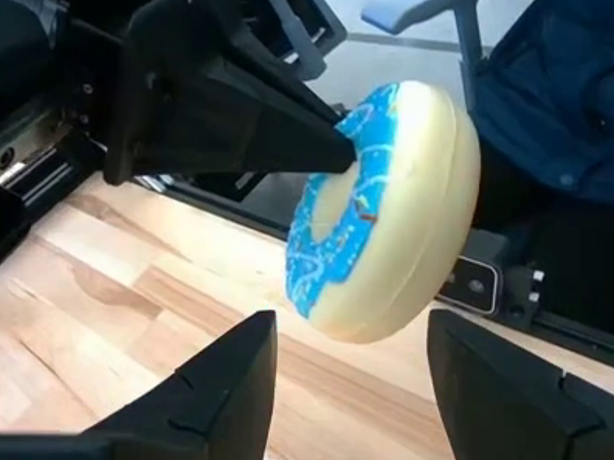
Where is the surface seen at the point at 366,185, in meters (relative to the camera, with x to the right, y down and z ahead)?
(0.016, -0.012, 0.138)

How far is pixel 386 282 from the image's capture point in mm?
131

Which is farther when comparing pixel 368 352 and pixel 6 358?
pixel 6 358

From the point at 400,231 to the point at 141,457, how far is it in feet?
0.320

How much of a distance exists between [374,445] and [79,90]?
0.237 metres

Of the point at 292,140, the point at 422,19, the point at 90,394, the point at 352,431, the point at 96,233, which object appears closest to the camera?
the point at 292,140

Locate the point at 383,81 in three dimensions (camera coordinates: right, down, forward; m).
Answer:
(0.313, -0.607, 2.058)

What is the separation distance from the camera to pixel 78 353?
1.245 feet

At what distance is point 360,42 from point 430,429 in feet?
7.432

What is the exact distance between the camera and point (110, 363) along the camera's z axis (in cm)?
36.6

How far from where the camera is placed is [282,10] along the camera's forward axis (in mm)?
1257

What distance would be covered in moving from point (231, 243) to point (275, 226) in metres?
0.039

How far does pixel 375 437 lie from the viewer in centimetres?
28.4

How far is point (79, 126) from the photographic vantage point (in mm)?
145

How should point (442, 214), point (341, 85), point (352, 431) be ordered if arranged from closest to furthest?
point (442, 214) < point (352, 431) < point (341, 85)

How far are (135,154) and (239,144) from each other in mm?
32

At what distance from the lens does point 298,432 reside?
29.6 centimetres

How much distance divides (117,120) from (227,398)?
10.4 centimetres

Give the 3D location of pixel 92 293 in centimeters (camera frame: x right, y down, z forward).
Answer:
(-18.1, 5.4, 42.2)

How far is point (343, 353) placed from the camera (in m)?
0.325

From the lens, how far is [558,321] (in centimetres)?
30.3

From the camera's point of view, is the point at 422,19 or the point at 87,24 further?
the point at 422,19

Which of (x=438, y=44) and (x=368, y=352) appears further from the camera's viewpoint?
(x=438, y=44)
